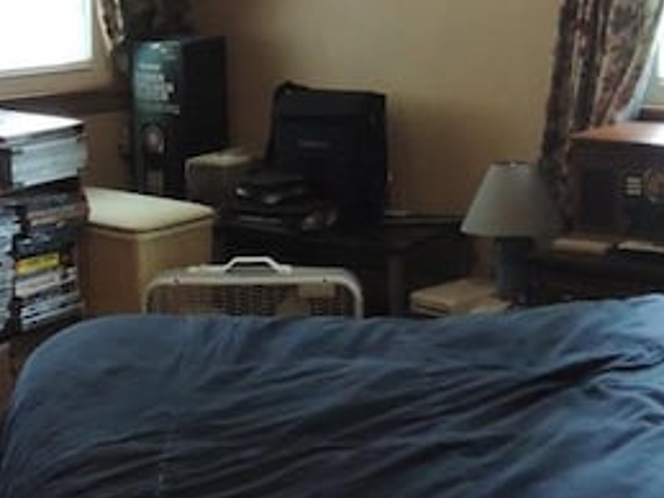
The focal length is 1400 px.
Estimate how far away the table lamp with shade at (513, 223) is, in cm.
364.5
